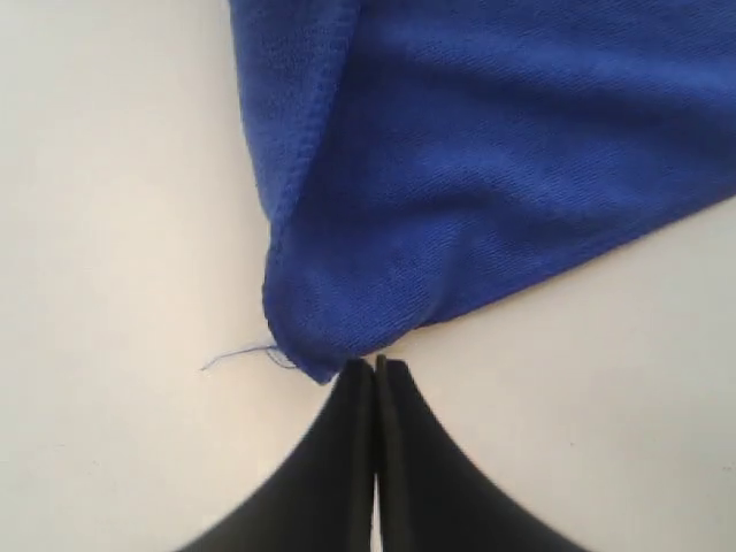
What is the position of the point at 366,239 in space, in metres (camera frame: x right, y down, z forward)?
(0.000, -0.004, 0.193)

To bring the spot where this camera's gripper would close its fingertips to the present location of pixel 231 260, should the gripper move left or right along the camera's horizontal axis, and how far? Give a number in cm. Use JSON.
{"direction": "left", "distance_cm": 4.9}

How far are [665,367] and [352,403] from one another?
158 mm

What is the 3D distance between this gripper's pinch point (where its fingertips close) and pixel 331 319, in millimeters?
68

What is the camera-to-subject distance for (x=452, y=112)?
0.637 feet

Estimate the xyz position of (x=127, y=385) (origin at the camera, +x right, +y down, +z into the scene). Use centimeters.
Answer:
(-8.5, 4.8, 20.2)

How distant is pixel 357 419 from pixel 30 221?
15.9 cm

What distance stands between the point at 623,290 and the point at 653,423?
0.051 metres

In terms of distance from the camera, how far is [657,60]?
192 mm

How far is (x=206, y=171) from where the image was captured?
0.645ft

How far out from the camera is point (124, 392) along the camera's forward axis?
0.202 metres

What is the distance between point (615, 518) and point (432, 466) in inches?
6.75

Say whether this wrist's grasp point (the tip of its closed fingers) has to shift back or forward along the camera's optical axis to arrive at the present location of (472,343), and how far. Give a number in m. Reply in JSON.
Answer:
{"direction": "forward", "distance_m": 0.086}

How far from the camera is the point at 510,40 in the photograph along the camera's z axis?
0.190m

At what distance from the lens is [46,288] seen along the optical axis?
0.649 ft

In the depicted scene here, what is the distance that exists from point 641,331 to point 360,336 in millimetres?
103

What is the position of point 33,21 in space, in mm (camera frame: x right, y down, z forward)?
(-111, -77, 191)

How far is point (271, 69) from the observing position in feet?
0.605

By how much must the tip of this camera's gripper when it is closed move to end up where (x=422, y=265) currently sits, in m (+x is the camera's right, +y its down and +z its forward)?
(0.017, -0.027, 0.069)

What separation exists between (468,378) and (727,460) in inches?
3.97

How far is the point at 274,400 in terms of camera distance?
20.4cm

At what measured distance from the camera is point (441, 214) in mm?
192
